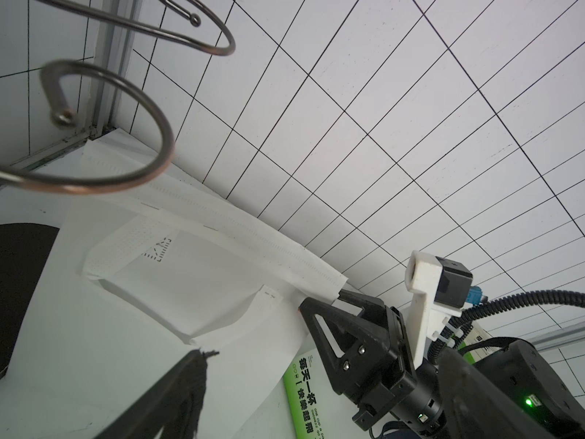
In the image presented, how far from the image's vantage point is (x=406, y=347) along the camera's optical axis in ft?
0.672

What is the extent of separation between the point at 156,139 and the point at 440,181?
549 millimetres

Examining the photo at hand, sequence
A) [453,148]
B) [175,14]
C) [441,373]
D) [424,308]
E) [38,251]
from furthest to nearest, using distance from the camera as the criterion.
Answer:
[453,148] → [175,14] → [38,251] → [424,308] → [441,373]

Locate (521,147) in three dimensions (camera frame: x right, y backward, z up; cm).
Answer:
(39.1, -38.5, 11.6)

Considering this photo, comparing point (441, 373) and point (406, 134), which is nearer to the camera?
point (441, 373)

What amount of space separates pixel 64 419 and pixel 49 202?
24.6cm

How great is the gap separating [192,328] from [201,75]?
0.364 m

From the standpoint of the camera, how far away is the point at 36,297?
0.222 metres

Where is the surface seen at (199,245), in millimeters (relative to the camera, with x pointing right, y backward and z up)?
(-80, -227, -22)

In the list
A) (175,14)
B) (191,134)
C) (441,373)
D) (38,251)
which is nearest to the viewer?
(441,373)

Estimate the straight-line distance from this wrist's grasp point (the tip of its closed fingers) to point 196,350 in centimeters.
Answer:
4.5

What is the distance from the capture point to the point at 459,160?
16.42 inches

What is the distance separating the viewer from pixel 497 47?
0.317 meters

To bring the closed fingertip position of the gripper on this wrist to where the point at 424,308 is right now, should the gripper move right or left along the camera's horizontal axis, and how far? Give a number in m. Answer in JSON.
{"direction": "right", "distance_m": 0.100}

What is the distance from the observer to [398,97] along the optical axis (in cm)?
37.8

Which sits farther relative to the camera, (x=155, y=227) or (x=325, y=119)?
(x=325, y=119)

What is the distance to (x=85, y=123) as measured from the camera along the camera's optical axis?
0.461 metres

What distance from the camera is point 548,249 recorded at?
48.5 cm

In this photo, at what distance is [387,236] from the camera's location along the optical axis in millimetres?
545

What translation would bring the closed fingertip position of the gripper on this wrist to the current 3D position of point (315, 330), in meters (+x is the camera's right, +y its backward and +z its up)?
(0.013, -0.126, -0.043)

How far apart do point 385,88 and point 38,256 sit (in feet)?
1.626

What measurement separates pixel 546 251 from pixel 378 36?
55.5cm

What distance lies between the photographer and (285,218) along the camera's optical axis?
0.564m

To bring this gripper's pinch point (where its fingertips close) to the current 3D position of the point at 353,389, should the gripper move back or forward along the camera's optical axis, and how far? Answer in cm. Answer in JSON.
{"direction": "forward", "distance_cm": 11.1}

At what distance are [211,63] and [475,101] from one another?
1.371ft

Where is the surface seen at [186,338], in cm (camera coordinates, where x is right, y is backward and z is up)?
(-10.1, -25.0, -10.9)

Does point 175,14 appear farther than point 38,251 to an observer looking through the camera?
Yes
